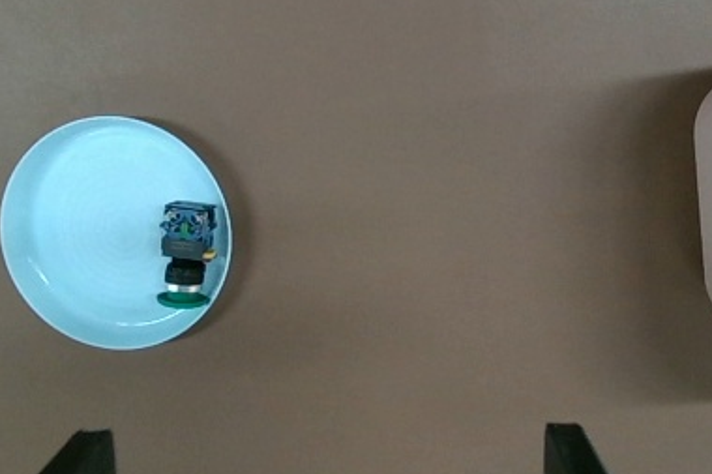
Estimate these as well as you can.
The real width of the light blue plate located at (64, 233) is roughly 18.6 cm.
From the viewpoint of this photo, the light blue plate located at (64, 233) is 57.9 cm away.
